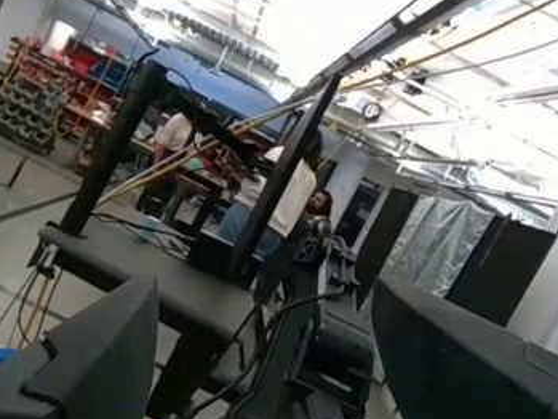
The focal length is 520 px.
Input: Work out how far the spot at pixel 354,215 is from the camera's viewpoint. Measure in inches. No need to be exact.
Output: 212 inches
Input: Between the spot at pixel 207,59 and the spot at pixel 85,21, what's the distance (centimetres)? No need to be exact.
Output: 126 centimetres
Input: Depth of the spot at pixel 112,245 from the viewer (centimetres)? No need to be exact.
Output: 110 centimetres
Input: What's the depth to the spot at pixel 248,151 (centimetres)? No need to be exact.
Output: 127 centimetres
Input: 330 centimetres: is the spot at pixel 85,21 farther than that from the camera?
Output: yes
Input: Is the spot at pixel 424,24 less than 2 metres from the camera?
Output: no
